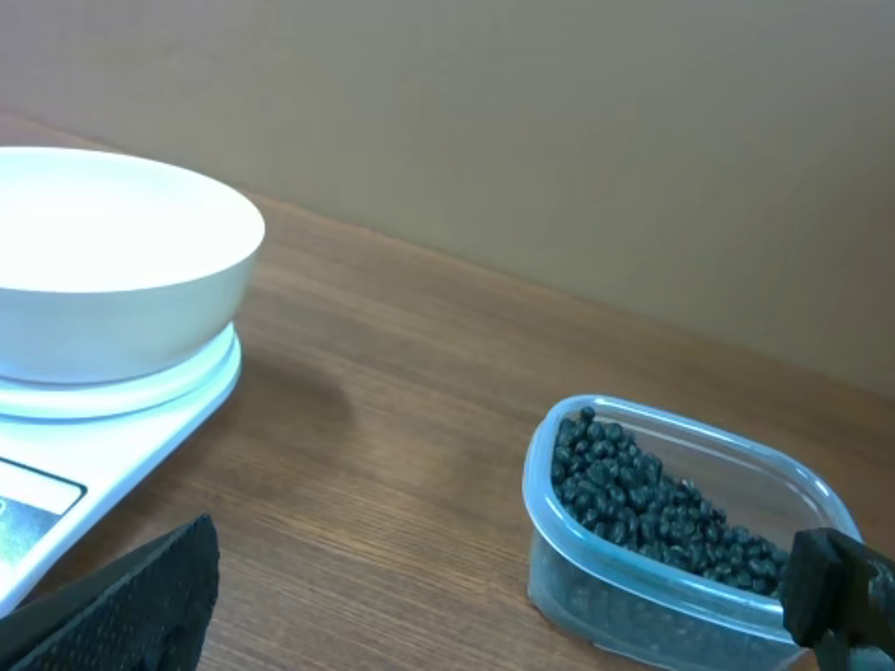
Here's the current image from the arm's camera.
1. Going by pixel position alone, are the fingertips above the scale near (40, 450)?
No.
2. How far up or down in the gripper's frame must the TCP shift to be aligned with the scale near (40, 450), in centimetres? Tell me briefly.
Go 8.5 cm down.
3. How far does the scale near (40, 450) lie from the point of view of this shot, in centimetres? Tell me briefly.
The camera is 26.4 cm from the scale.
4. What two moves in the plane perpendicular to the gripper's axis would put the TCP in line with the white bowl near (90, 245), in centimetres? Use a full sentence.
Move the gripper 25.3 cm to the left and 2.8 cm down.
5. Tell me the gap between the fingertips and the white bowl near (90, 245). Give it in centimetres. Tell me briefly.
Around 37.3 cm to the white bowl.
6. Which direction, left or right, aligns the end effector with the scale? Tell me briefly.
Easy: left.
